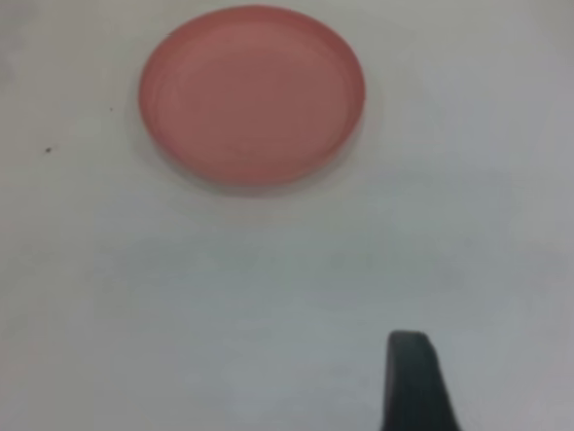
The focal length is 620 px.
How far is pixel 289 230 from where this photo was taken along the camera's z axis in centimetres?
51.3

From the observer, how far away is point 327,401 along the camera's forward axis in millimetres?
445

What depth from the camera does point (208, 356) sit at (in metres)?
0.461

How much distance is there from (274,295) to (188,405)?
102 mm

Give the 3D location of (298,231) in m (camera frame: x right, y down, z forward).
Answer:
(0.010, 0.014, 0.513)

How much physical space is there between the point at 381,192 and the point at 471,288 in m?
0.108

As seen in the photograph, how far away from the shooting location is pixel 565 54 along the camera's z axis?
2.006ft

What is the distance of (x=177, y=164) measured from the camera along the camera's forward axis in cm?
54.5

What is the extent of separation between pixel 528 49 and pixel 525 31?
0.025m

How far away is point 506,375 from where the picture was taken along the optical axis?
1.490 ft

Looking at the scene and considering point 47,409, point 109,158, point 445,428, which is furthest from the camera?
point 109,158

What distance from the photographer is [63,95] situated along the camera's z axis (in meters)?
0.586

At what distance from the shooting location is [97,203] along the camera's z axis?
52.6 centimetres

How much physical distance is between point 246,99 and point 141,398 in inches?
10.97

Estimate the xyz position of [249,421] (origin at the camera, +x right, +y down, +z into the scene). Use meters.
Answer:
(-0.026, 0.144, 0.438)

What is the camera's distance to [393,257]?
1.644ft

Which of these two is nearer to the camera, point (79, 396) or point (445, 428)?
point (445, 428)

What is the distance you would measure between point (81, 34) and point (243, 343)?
0.360 m

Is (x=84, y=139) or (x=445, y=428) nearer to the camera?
(x=445, y=428)

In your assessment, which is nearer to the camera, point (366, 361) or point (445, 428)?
point (445, 428)

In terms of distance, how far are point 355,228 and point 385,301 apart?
2.64 inches

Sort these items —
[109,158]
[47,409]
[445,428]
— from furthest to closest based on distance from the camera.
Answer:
[109,158], [47,409], [445,428]

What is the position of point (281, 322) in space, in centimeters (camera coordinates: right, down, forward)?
(-0.4, 8.1, 47.4)
